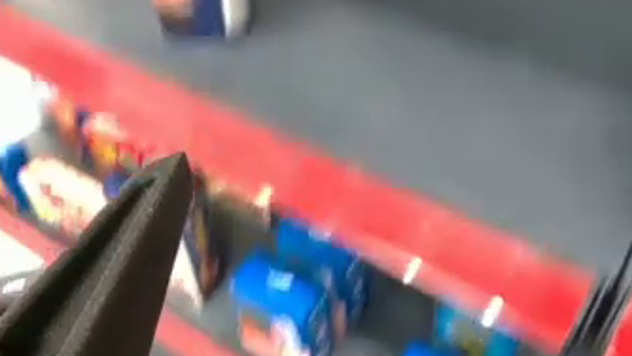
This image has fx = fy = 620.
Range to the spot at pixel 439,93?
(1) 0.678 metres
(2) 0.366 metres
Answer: 2
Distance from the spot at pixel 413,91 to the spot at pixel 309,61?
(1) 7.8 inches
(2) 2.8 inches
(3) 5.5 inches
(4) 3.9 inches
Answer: 2
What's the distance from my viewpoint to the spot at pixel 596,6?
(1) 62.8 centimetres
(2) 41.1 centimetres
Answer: 2
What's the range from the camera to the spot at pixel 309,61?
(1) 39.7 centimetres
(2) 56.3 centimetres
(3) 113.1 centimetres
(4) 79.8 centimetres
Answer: 1
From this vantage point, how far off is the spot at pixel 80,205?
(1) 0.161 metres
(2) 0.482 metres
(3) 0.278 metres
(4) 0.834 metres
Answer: 4
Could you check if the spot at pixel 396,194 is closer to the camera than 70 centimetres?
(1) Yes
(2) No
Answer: 1
